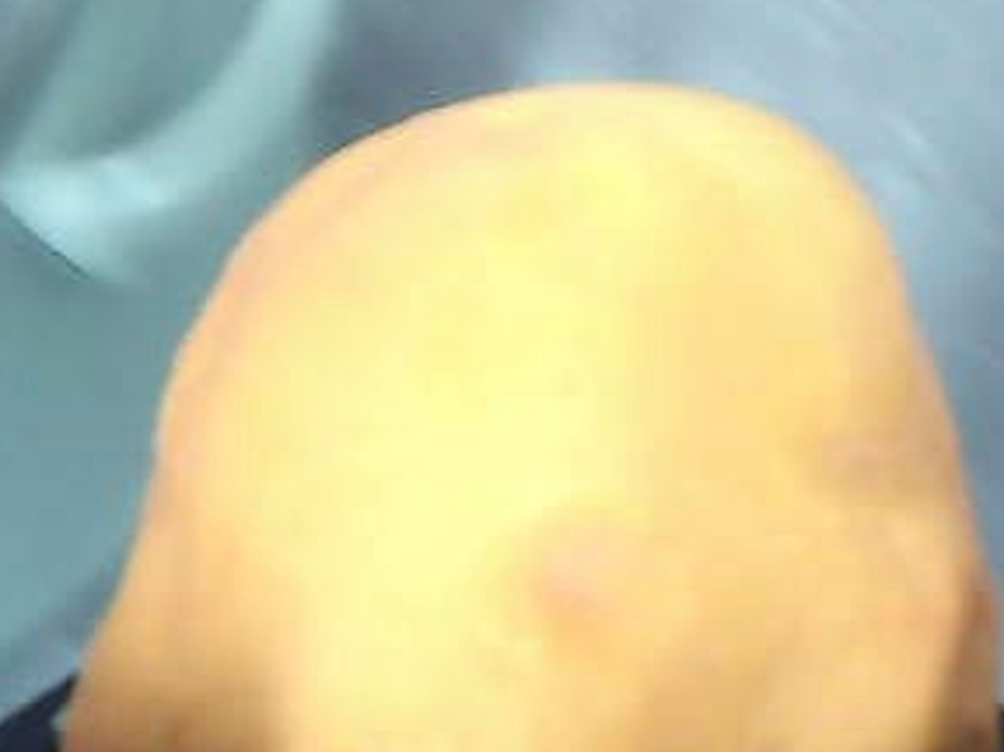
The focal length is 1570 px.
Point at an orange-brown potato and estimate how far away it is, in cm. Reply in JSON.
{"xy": [536, 718], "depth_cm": 7.9}
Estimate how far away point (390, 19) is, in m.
0.378
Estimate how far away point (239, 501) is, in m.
0.089
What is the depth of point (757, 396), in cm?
8.9
